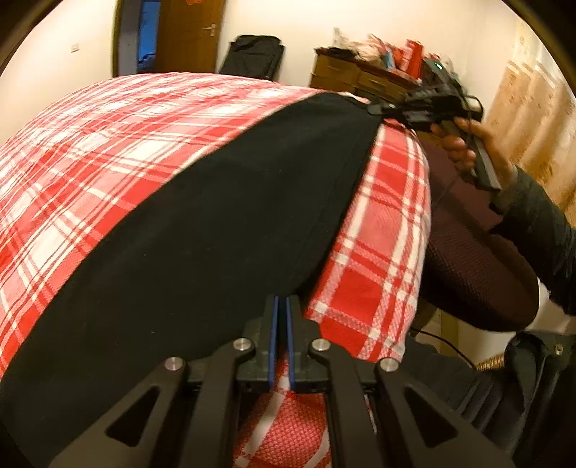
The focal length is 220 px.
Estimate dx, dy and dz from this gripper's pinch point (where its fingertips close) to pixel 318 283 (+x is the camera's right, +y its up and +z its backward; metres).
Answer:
(0.024, 0.011, -0.006)

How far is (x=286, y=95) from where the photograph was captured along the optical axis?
41.8 centimetres

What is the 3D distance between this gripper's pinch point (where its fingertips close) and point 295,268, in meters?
0.025

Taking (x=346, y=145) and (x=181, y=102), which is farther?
(x=181, y=102)

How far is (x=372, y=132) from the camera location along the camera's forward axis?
24.1 cm

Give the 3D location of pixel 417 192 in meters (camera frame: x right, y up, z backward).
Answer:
(0.140, 0.054, -0.189)

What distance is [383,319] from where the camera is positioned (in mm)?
125

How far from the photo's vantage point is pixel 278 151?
0.201 m

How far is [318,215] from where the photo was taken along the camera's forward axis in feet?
0.542

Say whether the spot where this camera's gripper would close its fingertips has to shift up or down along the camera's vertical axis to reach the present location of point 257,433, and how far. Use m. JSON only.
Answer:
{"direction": "down", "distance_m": 0.068}

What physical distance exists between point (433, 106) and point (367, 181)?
17.9cm

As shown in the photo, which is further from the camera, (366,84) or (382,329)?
(366,84)

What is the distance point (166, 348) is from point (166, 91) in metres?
0.656

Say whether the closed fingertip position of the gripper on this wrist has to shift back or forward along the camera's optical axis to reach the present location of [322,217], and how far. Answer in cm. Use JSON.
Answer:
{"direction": "forward", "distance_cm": 3.3}

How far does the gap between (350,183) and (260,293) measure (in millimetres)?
123

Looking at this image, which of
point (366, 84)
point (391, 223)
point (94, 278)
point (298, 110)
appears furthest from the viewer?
point (366, 84)

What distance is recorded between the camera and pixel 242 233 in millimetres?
152

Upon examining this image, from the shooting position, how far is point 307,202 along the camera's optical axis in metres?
0.172

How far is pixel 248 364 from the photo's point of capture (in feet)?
0.228

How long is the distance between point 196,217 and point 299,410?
0.146 metres

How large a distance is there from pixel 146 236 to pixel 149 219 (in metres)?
0.016

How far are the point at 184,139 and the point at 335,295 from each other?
25.6cm

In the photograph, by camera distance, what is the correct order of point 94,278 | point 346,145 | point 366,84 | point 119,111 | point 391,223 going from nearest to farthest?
point 94,278, point 391,223, point 346,145, point 119,111, point 366,84

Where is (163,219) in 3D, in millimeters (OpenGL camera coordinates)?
(-90, 20, -152)

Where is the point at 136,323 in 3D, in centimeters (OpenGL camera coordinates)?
(-9.1, -4.9, -11.1)

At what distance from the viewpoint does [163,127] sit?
0.902 ft

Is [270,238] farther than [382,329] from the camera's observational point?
Yes
